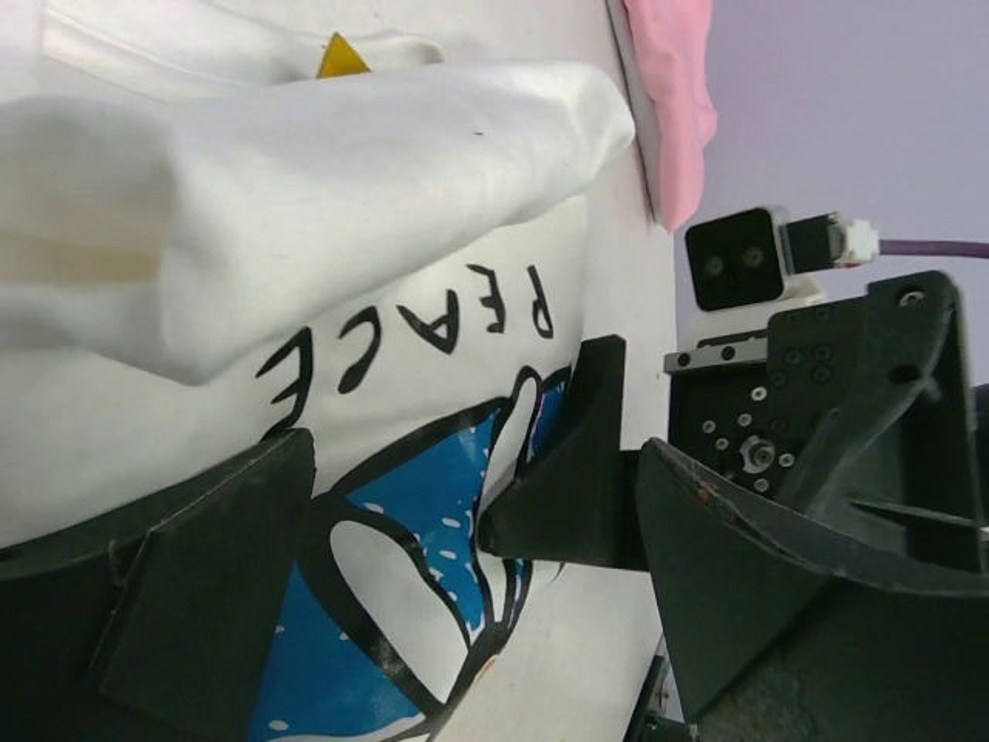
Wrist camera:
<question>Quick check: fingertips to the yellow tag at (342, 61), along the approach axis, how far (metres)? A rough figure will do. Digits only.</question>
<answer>0.08</answer>
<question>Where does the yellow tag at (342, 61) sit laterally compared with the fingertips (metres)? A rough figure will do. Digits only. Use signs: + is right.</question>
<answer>-0.03</answer>
